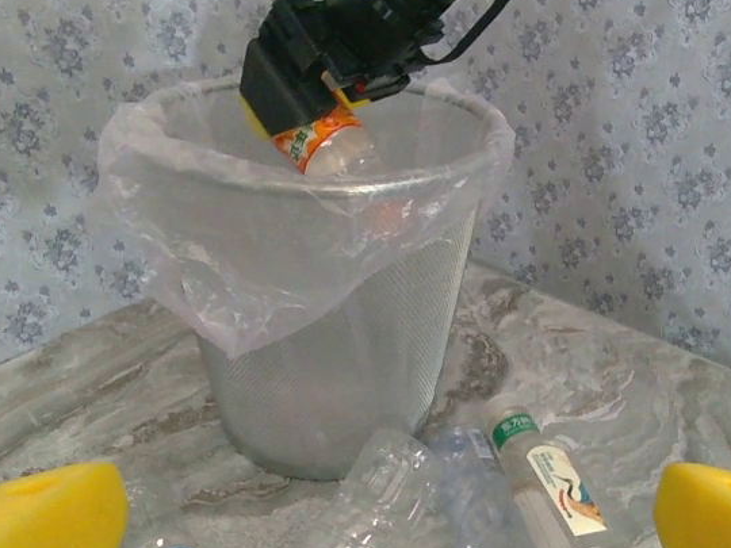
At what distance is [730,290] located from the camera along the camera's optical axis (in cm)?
62.1

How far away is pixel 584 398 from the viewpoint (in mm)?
539

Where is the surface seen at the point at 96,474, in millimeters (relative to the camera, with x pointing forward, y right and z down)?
(85, -44, 32)

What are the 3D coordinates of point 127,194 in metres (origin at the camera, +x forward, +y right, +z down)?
(0.277, -0.122, -0.041)

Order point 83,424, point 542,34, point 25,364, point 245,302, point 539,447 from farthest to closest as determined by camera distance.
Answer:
point 542,34 > point 25,364 > point 83,424 > point 539,447 > point 245,302

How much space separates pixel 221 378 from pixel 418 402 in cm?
16.5

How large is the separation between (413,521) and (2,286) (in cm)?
46.3

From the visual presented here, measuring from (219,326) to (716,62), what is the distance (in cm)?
57.2

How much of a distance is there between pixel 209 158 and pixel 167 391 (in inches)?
13.14

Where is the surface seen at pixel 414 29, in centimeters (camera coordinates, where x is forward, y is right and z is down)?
(30.6, 2.8, -14.0)

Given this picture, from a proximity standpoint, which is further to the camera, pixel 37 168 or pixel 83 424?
pixel 37 168

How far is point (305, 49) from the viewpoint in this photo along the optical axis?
12.14 inches

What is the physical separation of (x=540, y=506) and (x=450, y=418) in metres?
0.147

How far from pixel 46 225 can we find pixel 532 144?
592 millimetres

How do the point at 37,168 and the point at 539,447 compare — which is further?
the point at 37,168

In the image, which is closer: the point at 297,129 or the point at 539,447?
the point at 297,129

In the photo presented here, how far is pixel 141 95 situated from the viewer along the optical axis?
0.584 metres

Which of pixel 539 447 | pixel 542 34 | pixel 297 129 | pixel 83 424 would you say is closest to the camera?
pixel 297 129

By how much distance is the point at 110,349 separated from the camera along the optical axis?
0.586m

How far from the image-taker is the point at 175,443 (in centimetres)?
48.0

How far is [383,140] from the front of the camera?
509 mm

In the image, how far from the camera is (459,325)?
0.640m

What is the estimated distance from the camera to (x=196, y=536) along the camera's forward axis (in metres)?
0.404
